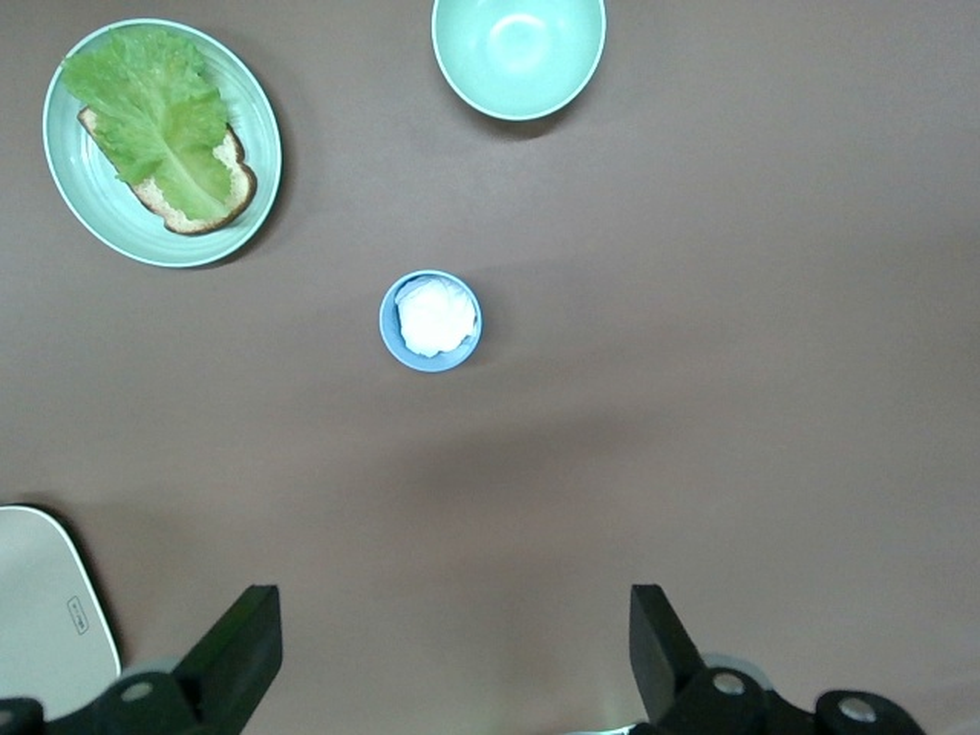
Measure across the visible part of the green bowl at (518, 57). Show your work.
True size: about 12.6 cm
Edges: (437, 60), (597, 60)
Size in pixels = 597 - 437 = 160 px
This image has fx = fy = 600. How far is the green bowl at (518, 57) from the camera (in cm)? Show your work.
Depth = focal length * true size / size in pixels = 600 * 12.6 / 160 = 47.2 cm
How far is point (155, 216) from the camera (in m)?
0.523
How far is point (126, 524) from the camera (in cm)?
59.5
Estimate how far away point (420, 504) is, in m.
0.593
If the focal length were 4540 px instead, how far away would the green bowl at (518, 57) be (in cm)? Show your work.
Depth = focal length * true size / size in pixels = 4540 * 12.6 / 160 = 357.5 cm
